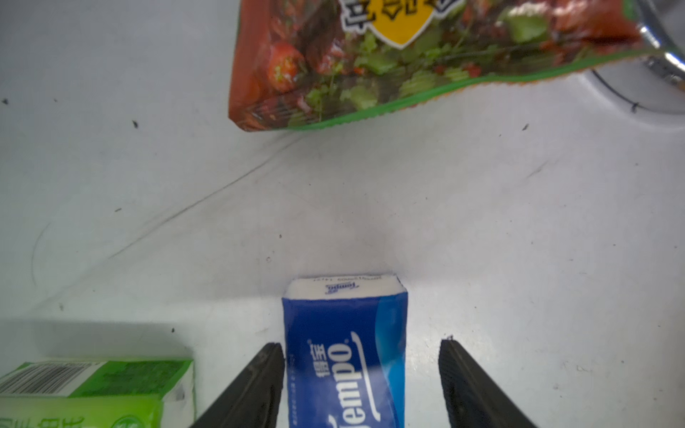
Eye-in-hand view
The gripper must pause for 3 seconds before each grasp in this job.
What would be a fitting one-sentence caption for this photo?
A robot gripper hovers above a white surface with several colourful packages on it.
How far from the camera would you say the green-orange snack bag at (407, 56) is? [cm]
~7.4 centimeters
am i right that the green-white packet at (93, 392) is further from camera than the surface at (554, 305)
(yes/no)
no
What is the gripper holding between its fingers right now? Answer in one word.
Nothing
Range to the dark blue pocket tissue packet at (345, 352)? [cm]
~9.6 centimeters
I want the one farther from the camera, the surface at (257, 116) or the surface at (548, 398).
the surface at (548, 398)
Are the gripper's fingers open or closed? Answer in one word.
Open
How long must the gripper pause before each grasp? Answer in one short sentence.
It must pause for 3 seconds.
